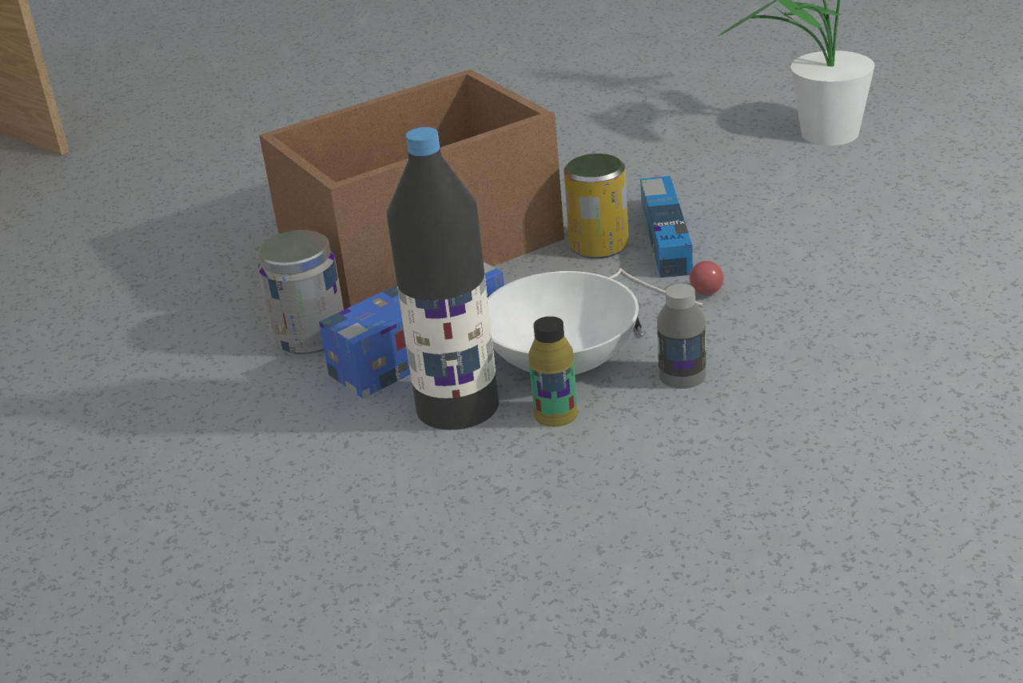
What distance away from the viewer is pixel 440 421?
4.764ft

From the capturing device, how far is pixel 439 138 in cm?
184.7

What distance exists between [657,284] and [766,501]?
41.9 cm

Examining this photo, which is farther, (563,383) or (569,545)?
(563,383)

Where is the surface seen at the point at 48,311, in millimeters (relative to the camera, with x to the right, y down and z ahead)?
(-571, -37, 1741)

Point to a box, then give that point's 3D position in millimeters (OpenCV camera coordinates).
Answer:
[666, 227], at (186, -137, 1697)

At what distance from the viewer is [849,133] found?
193.8 cm

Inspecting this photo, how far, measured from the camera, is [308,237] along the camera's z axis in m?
1.586

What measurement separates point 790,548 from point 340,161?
81.1 cm

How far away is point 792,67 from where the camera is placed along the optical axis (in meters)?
1.932

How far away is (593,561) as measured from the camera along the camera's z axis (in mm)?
1265

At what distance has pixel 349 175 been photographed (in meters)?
1.796

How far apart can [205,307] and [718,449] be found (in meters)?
0.677

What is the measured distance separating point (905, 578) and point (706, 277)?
0.500m

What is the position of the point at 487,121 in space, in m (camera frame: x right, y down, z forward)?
(-0.030, -0.284, 1.823)

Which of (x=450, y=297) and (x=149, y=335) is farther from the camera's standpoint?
(x=149, y=335)

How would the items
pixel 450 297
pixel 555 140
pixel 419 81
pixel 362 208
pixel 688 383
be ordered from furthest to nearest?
pixel 419 81
pixel 555 140
pixel 362 208
pixel 688 383
pixel 450 297

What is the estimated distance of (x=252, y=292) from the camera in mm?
1738
